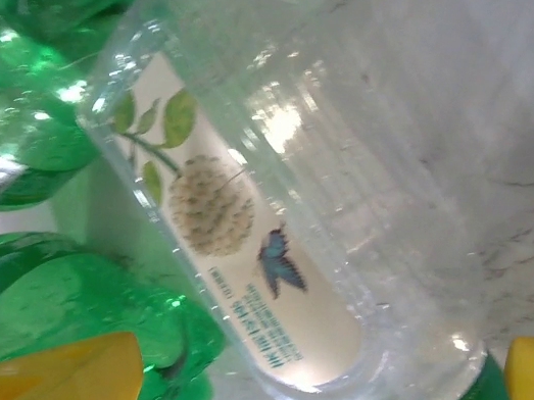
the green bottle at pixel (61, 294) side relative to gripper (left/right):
left
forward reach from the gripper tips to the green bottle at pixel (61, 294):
5 centimeters
